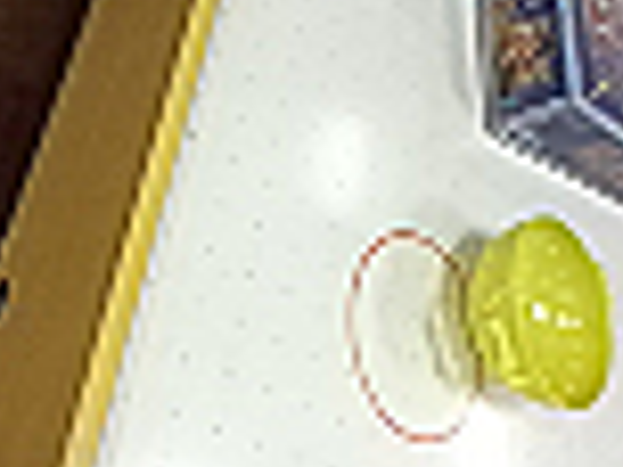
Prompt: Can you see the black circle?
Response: no

Prompt: At what distance from the camera does pixel <422, 290> appear?
Response: about 46.4 cm

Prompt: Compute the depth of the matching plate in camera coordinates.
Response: not in the image

Prompt: Find the red circle. Give the pixel, then the depth in cm.
Response: <397, 331>, 43.9 cm

